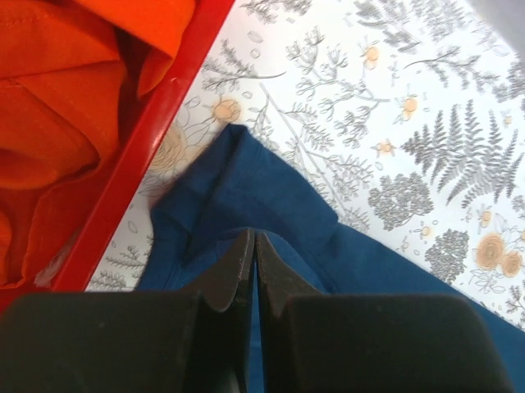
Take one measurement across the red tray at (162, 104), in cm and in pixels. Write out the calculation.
Physical size ≈ 1.3 cm
Edges: (128, 138), (155, 152)
Size in pixels = sqrt((155 - 128)^2 + (152 - 138)^2) = 30 px
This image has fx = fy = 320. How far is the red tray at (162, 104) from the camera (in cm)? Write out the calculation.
Distance from the camera = focal length * physical size / size in pixels = 320 * 1.3 / 30 = 13.9 cm
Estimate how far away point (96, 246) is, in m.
0.151
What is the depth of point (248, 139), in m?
0.224
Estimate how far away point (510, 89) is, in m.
0.317
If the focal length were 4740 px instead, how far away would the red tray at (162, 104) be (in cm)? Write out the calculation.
Distance from the camera = focal length * physical size / size in pixels = 4740 * 1.3 / 30 = 205.4 cm
